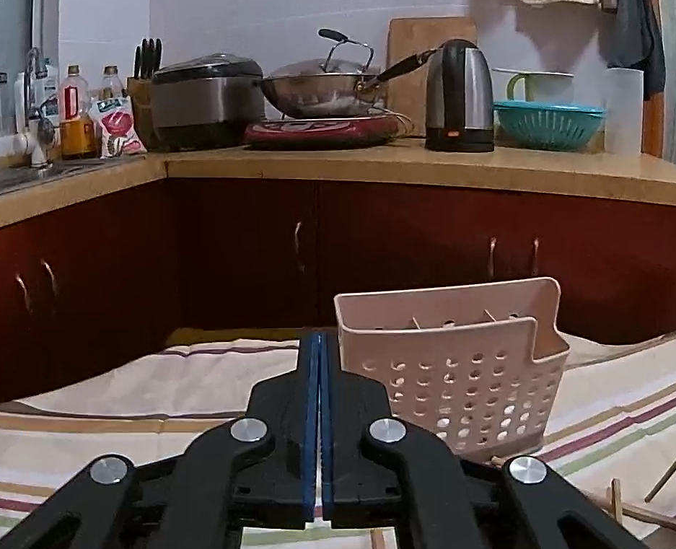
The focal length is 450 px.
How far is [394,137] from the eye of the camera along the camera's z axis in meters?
1.088

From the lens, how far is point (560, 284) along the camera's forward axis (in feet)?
2.297

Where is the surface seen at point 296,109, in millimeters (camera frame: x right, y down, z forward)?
(-93, -378, 967)

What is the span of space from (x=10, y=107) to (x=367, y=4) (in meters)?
1.142

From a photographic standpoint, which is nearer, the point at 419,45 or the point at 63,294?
the point at 63,294

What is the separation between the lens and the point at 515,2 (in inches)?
39.61

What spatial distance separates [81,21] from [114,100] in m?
0.437

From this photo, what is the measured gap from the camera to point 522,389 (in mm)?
313

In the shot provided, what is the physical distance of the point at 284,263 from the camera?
886 millimetres

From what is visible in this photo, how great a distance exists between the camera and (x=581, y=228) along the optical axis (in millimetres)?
654

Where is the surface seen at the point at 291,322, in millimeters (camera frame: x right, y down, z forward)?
(-98, 101, 930)

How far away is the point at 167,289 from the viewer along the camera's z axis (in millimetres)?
971

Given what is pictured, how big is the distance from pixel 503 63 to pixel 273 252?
2.733 ft

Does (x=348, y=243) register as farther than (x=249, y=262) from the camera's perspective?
No

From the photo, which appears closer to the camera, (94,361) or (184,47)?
(94,361)

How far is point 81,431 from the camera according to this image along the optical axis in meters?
0.368

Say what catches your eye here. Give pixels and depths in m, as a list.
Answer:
- basket [453,366]: 0.293 m

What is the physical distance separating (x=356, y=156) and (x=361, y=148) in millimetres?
103
